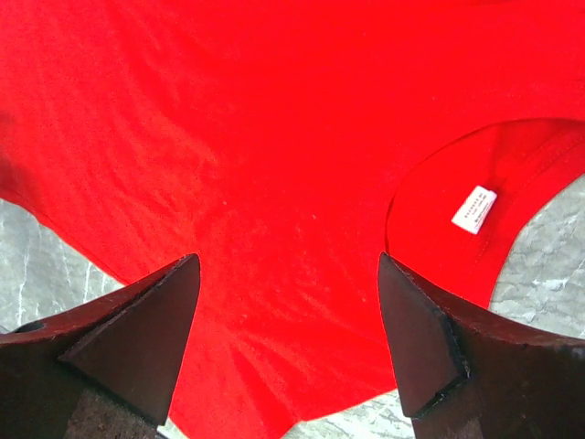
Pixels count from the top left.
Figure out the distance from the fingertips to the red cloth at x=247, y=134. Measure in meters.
0.170 meters
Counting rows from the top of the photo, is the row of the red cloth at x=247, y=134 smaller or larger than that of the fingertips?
smaller
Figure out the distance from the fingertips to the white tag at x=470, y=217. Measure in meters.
0.121 meters
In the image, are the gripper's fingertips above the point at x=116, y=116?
no
